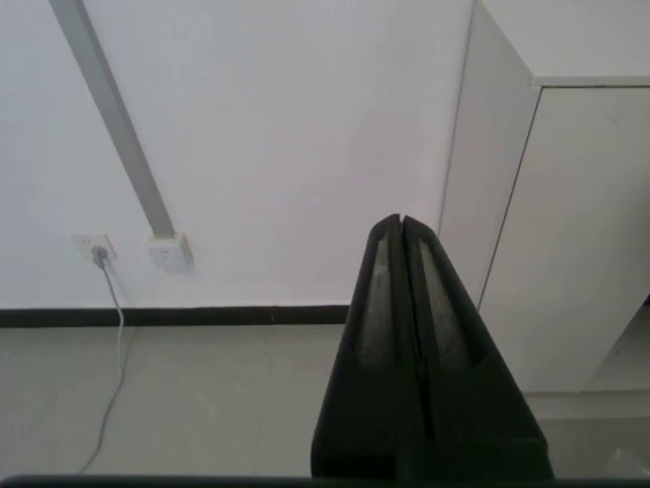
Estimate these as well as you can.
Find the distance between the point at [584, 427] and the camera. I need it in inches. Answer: about 34.5 inches
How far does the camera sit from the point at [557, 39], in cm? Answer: about 42.1 centimetres
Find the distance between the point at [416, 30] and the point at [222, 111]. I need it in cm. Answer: about 31.9 centimetres
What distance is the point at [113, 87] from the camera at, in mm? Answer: about 698 millimetres
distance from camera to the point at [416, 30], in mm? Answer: about 616 millimetres
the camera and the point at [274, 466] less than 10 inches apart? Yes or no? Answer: no
